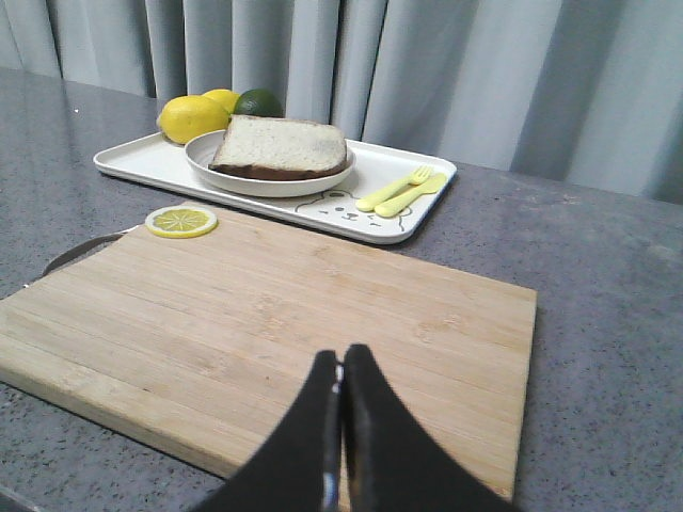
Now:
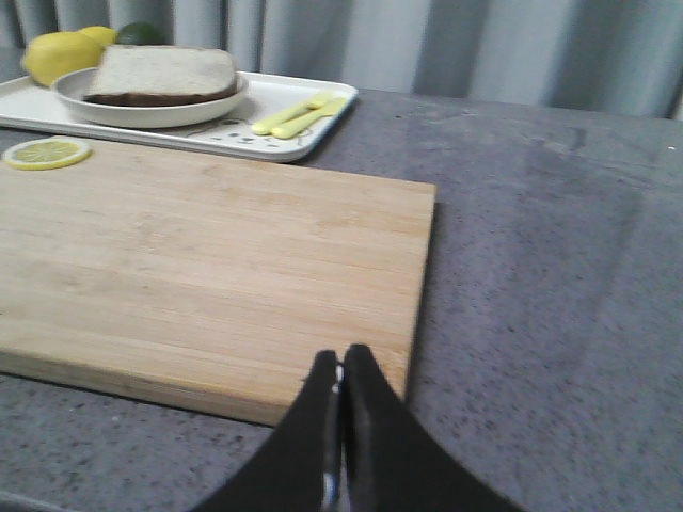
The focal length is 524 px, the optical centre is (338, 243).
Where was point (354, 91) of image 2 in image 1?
[454, 167]
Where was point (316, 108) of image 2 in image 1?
[417, 184]
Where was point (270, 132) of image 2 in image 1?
[373, 209]
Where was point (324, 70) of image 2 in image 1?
[425, 138]
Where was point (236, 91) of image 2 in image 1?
[344, 167]
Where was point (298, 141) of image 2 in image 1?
[399, 221]
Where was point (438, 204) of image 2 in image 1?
[538, 311]
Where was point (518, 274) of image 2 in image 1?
[619, 405]
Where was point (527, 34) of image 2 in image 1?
[638, 127]
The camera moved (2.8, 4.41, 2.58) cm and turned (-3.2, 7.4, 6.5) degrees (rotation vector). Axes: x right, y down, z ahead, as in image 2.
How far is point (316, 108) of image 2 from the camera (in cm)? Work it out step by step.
Same point in image 1: (417, 184)
Lens distortion: small
Corrected for the turn = (417, 184) rotated by (3.2, -7.4, -6.5) degrees = (340, 150)
Disparity in y = 150 - 108 = 42 px
Pixels from centre = 150 - 243 = -93 px
Depth = (focal length × move down - pixels from centre × move ahead) / disparity = (524 × 4.41 - (-93) × 2.58) / 42 = (2310.84 - (-239.94)) / 42 = 2550.78 / 42 = 60.7 cm
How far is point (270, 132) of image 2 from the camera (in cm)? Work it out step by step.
Same point in image 1: (373, 209)
Lens distortion: small
Corrected for the turn = (373, 209) rotated by (3.2, -7.4, -6.5) degrees = (300, 180)
Disparity in y = 180 - 132 = 48 px
Pixels from centre = 180 - 243 = -63 px
Depth = (focal length × move down - pixels from centre × move ahead) / disparity = (524 × 4.41 - (-63) × 2.58) / 48 = (2310.84 - (-162.54)) / 48 = 2473.38 / 48 = 51.5 cm
